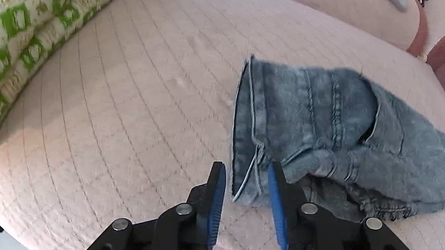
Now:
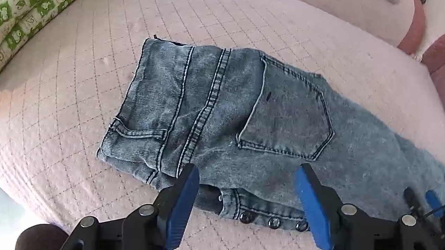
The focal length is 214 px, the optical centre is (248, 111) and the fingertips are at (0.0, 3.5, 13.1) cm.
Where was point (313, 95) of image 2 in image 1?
[390, 103]
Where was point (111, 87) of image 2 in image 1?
[205, 115]
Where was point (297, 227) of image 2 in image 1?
[403, 215]
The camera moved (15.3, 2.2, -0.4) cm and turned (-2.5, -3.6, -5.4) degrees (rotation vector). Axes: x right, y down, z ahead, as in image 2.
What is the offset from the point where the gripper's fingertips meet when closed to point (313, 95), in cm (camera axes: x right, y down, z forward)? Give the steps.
Same point in image 1: (390, 103)
Lens distortion: too large to triangulate
Depth ≈ 26.4 cm
Right of the camera ≈ 8.3 cm
Down from the camera ≈ -2.0 cm
Offset = (right, down, depth) - fingertips = (8.3, -2.0, 26.4) - (0.0, 3.5, 13.1) = (8.3, -5.5, 13.3) cm
Between the fingers? no
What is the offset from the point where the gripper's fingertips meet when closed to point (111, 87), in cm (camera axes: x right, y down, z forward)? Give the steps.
Same point in image 1: (205, 115)
Lens distortion: too large to triangulate
Depth ≈ 24.6 cm
Right of the camera ≈ -18.5 cm
Down from the camera ≈ -3.2 cm
Offset = (right, down, depth) - fingertips = (-18.5, -3.2, 24.6) - (0.0, 3.5, 13.1) = (-18.5, -6.7, 11.5) cm
Between the fingers? no
